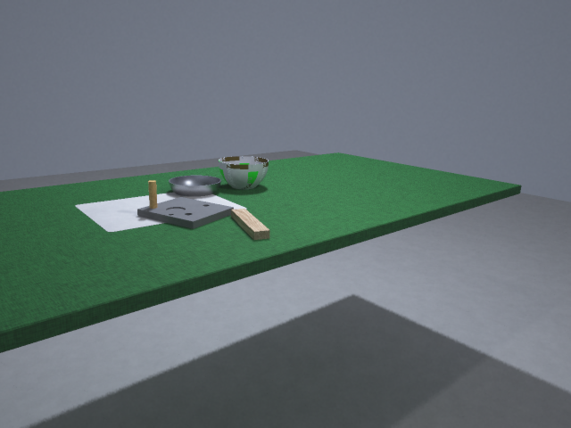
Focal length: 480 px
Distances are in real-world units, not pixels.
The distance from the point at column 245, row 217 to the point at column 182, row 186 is 11.8 inches.
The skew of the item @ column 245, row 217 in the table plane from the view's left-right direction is 68 deg.
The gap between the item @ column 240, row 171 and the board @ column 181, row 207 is 7.3 inches.
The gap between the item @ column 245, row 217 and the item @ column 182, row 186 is 7.9 inches.
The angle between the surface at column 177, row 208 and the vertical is 89 deg.
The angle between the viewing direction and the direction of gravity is 74 deg.
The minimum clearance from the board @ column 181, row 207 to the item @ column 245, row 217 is 0.3 inches.
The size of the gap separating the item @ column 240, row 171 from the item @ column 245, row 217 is 9.4 inches.
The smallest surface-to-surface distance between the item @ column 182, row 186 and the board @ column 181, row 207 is 2.3 inches.
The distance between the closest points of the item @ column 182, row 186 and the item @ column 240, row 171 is 0.6 inches.
